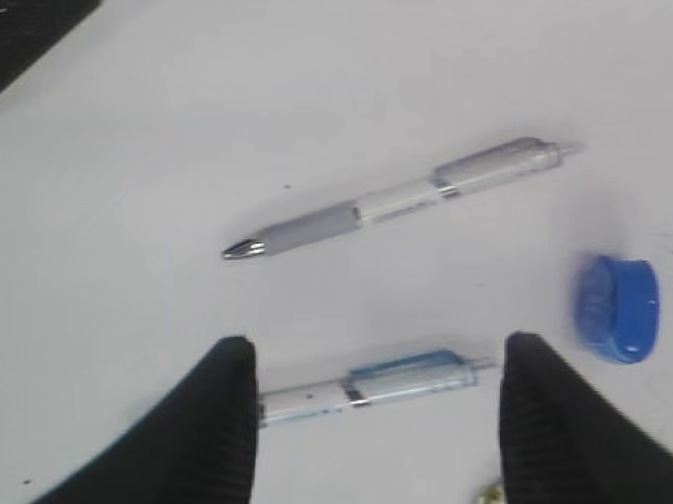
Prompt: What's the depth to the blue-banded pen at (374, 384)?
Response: about 293 mm

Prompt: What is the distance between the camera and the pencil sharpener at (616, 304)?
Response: about 265 mm

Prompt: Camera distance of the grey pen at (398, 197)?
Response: about 287 mm

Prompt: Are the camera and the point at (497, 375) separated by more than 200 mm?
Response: yep

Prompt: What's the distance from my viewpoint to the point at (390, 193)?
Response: about 289 mm

